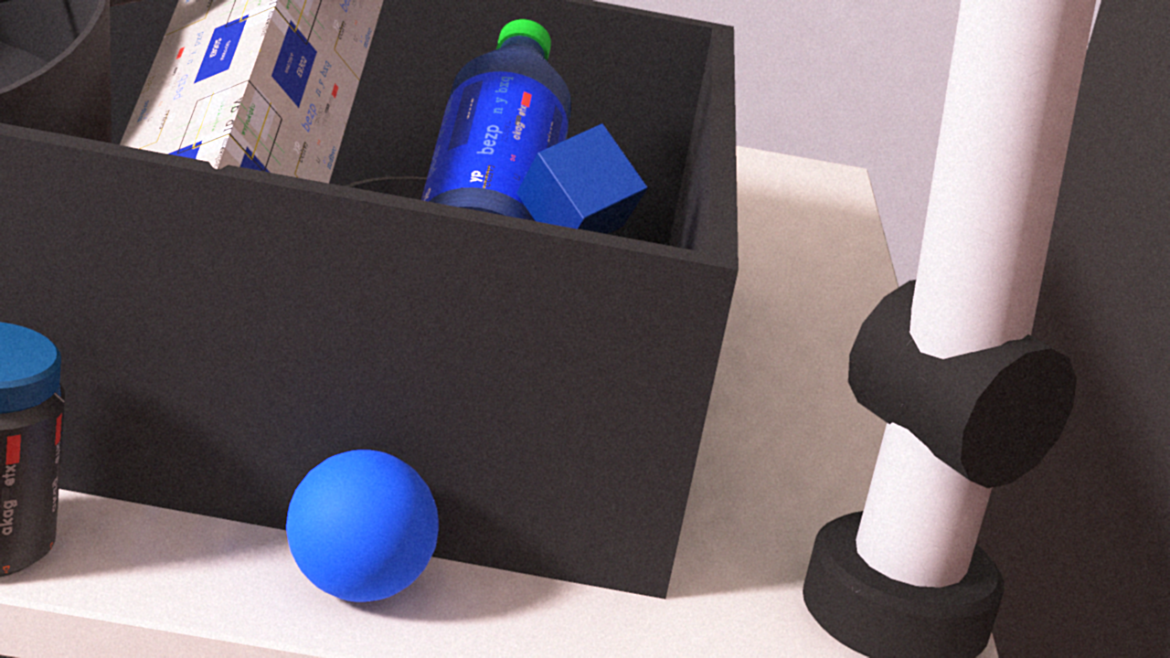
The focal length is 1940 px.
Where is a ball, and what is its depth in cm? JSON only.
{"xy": [362, 525], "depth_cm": 82.6}
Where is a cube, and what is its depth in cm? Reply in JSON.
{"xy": [582, 184], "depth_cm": 94.1}
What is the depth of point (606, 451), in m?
0.879
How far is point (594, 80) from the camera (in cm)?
121.0
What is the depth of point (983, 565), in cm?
91.8
